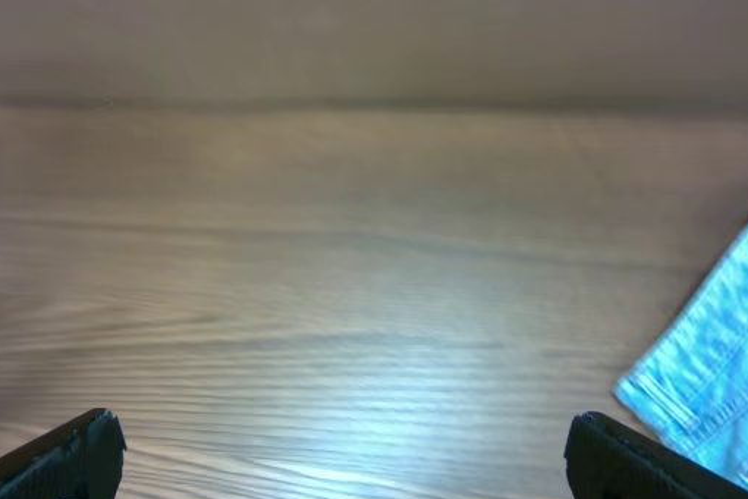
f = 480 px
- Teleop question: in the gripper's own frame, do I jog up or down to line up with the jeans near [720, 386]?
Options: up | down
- down
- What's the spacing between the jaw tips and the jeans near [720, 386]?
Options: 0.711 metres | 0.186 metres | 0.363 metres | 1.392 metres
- 0.363 metres
